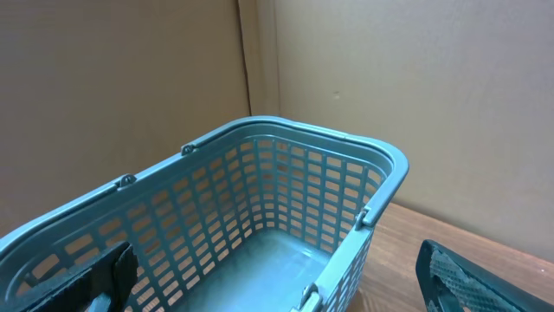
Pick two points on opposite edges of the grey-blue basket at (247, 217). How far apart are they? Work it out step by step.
True size ≈ 36.2 cm
Edge pixels: (45, 214), (381, 214)
Size in the image = 381 - 45 = 336 px
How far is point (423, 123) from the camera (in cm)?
59.0
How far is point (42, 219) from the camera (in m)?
0.302
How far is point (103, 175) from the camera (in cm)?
52.1
